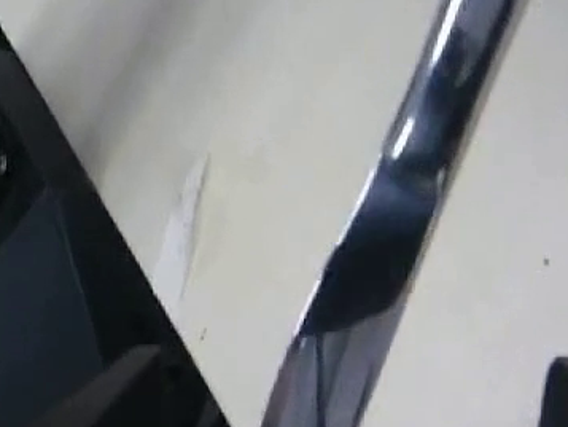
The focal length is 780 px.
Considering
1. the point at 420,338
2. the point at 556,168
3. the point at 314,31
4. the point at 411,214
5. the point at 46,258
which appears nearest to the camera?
the point at 411,214

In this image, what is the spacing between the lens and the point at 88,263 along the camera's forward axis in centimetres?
34.9

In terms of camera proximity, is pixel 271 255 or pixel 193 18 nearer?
pixel 271 255

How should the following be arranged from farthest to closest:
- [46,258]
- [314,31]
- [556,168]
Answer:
[46,258] > [314,31] > [556,168]

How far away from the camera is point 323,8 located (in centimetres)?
26.5

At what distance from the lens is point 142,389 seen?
0.104m

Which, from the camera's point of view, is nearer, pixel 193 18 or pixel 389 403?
pixel 389 403

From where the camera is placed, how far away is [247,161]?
0.283 m

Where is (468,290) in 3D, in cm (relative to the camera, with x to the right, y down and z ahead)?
(5.1, 2.1, 21.5)

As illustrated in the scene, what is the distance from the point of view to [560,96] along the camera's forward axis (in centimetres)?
20.2

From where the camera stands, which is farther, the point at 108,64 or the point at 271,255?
the point at 108,64

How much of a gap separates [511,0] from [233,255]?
199mm

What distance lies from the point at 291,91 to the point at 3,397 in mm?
219

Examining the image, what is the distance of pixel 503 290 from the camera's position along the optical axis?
0.208m

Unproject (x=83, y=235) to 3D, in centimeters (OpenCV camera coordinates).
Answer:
(-8.6, 0.9, 34.6)

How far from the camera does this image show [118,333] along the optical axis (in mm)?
360

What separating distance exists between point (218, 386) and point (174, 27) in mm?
144

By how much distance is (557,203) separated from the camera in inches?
7.87

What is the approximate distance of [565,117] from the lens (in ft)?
0.660

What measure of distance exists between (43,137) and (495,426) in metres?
0.244

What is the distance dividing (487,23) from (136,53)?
26.3cm

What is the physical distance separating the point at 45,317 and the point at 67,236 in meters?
0.042

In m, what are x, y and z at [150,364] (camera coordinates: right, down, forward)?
(-0.018, 0.021, 0.109)
